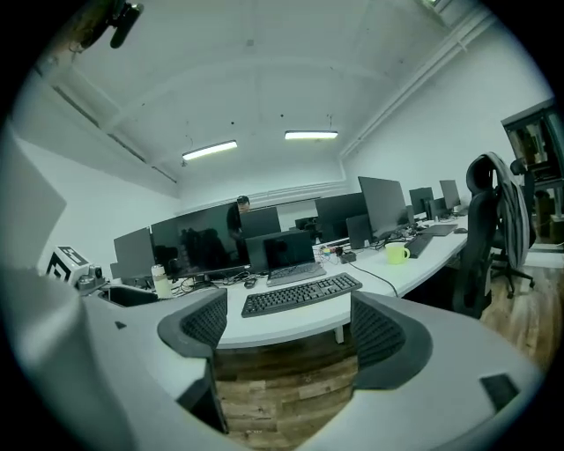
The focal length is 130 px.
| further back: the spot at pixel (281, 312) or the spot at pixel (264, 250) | spot at pixel (264, 250) |
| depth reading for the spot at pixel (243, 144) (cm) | 310 |
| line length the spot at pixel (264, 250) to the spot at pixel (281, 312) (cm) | 50 |
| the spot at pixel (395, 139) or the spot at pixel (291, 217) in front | spot at pixel (395, 139) |
